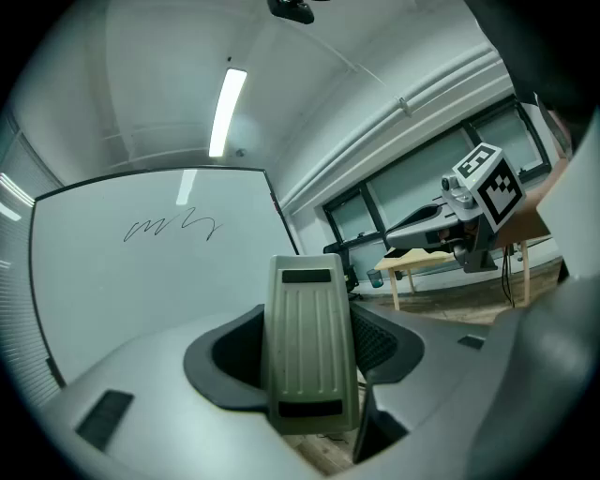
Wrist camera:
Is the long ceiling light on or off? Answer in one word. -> On
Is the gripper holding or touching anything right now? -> It appears to have a pale green, ridged, board-like object with black patches at both ends between its jaws.
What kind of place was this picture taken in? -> It looks like an indoor office or lab room with windows along one wall.
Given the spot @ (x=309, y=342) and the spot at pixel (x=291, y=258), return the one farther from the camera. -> the spot at pixel (x=291, y=258)
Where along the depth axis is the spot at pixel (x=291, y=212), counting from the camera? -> 3286mm
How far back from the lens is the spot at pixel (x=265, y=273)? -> 638mm
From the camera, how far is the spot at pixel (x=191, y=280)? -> 427mm
